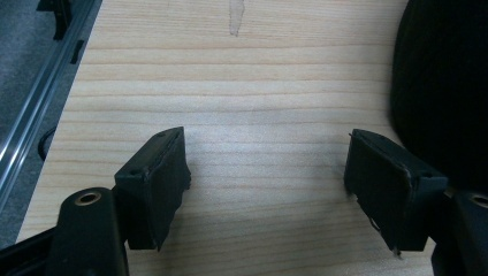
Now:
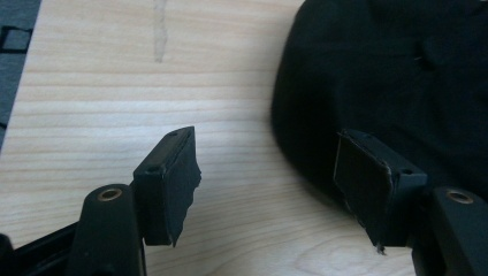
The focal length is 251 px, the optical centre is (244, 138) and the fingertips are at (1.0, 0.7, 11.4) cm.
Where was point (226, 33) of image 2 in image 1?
[318, 1]
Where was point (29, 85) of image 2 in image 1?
[89, 63]
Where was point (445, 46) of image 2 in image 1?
out of view
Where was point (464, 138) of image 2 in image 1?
out of view
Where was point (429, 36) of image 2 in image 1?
out of view
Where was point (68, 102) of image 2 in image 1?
[129, 82]
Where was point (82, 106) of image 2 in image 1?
[144, 86]
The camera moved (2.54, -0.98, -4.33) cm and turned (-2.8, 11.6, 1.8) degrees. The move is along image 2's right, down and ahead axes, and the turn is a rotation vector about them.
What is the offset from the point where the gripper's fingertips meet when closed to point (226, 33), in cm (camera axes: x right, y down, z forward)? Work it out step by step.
In image 1: (318, 1)
Lens distortion: small
With the camera's turn undone = (318, 1) rotated by (2.8, -11.6, -1.8) degrees = (262, -11)
Parallax in y = -11 − 33 = -44 px
Pixels from centre = -11 − 138 = -149 px
Depth = (focal length × move down − pixels from centre × move ahead) / parallax = (251 × (-0.98) − (-149) × (-4.33)) / (-44) = (-245.98 − 645.17) / (-44) = -891.15 / (-44) = 20.3 cm
Right of the camera = (x − centre x) × depth / focal length = (226 − 244) × 20.3 / 251 = -1.5 cm
Down from the camera = (y − centre y) × depth / focal length = (33 − 138) × 20.3 / 251 = -8.5 cm
Offset = (right, down, depth) − fingertips = (-1.5, -8.5, 20.3) − (1.0, 0.7, 11.4) = (-2.5, -9.2, 8.9) cm
Between the fingers? no
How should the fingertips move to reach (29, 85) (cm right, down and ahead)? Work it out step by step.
In image 1: (89, 63)
Lens distortion: small
With the camera's turn undone = (89, 63) rotated by (2.8, -11.6, -1.8) degrees = (1, 42)
Parallax in y = 42 − 85 = -43 px
Pixels from centre = 42 − 138 = -96 px
Depth = (focal length × move down − pixels from centre × move ahead) / parallax = (251 × (-0.98) − (-96) × (-4.33)) / (-43) = (-245.98 − 415.68) / (-43) = -661.66 / (-43) = 15.4 cm
Right of the camera = (x − centre x) × depth / focal length = (29 − 244) × 15.4 / 251 = -13.2 cm
Down from the camera = (y − centre y) × depth / focal length = (85 − 138) × 15.4 / 251 = -3.3 cm
Offset = (right, down, depth) − fingertips = (-13.2, -3.3, 15.4) − (1.0, 0.7, 11.4) = (-14.2, -4.0, 4.0) cm
Between the fingers? no
